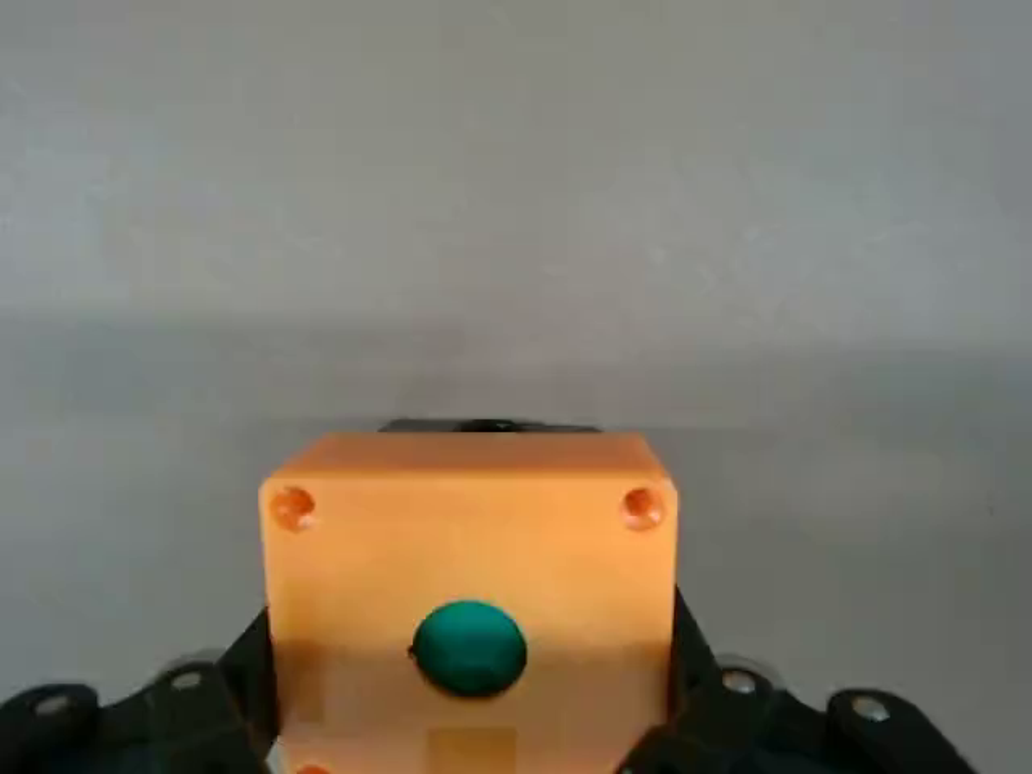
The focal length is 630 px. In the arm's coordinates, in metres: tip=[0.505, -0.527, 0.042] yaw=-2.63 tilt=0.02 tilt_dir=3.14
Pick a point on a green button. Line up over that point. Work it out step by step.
Green button: at (468, 649)
Going straight down, the gripper lands at: (485, 598)
Gap right in the image ≈ -0.001 m
Gap up in the image ≈ 0.007 m (as if seen from straight overhead; perspective puts the point's pixel below the landing spot)
Image right, in the arm's axes = (cos(yaw), sin(yaw)) = (cos(-2.63), sin(-2.63)) = (-0.872, -0.490)
Image up, in the arm's axes = (-sin(yaw), cos(yaw)) = (0.490, -0.872)
Move = gap right · image right + gap up · image up = -0.001 · (-0.872, -0.490) + 0.007 · (0.490, -0.872) = (0.004, -0.006) m
New position = tip + move = (0.505, -0.527) + (0.004, -0.006) = (0.509, -0.533) m
Length of the move = √(0.004² + (-0.006)²) = 0.007 m
Already lined up (within 0.02 m)? 0.007 < 0.02, so yes
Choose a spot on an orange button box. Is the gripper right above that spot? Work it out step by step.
Orange button box: at (468, 587)
Going straight down, the gripper lands at: (485, 598)
Gap right in the image ≈ 0.000 m
Gap up in the image ≈ 0.020 m
Image right, in the arm's axes = (cos(yaw), sin(yaw)) = (cos(-2.63), sin(-2.63)) = (-0.872, -0.490)
Image up, in the arm's axes = (-sin(yaw), cos(yaw)) = (0.490, -0.872)
Move = gap right · image right + gap up · image up = 0.000 · (-0.872, -0.490) + 0.020 · (0.490, -0.872) = (0.010, -0.017) m
New position = tip + move = (0.505, -0.527) + (0.010, -0.017) = (0.515, -0.544) m
Length of the move = √(0.010² + (-0.017)²) = 0.01972 m
Lined up (within 0.02 m)? 0.01972 < 0.02, so yes
